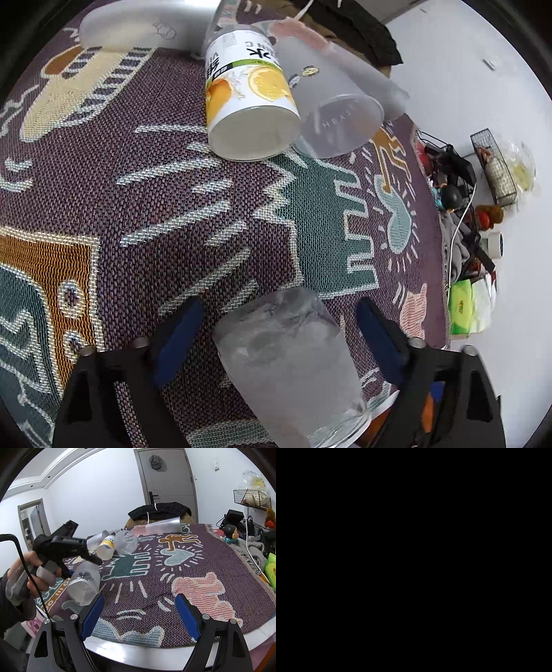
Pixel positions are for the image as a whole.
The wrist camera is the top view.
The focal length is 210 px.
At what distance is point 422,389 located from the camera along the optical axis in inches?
1.74

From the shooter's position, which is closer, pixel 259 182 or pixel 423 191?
pixel 259 182

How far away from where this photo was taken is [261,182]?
0.519 feet

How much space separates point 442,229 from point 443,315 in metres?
0.19

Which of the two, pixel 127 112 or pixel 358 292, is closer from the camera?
pixel 127 112

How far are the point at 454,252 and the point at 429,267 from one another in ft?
0.54

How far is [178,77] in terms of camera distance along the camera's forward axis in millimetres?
134

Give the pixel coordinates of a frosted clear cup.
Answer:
[293, 369]

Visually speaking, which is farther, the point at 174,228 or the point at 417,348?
the point at 174,228

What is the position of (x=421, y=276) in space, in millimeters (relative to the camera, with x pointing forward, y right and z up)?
(283, 231, -61)

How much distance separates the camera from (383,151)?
304 millimetres

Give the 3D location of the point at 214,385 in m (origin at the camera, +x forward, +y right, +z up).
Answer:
(0.108, -0.041, -0.094)

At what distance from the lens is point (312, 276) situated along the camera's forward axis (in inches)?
6.55

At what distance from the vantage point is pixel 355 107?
0.444 feet

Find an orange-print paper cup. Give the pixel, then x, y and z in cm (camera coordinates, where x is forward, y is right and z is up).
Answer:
[248,92], at (9.8, -1.6, 8.2)

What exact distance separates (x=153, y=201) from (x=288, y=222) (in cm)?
9.8

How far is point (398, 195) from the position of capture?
0.29 m

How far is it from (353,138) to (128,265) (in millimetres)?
208

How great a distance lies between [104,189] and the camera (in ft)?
0.31
